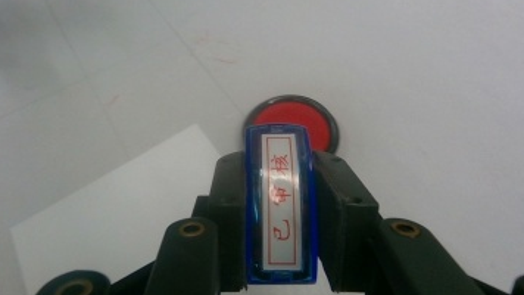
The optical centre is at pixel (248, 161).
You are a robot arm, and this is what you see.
**xyz of the red-lettered white label relative to the camera, in centimeters, axes x right, y forward, z up.**
(0.9, 9.7, 0.2)

**From the gripper camera's point of view, where exactly is the small blue rectangular plastic stamp? Please answer with x, y, z in centimeters using the axes x right, y forward, z up.**
(0.9, 9.0, -1.7)

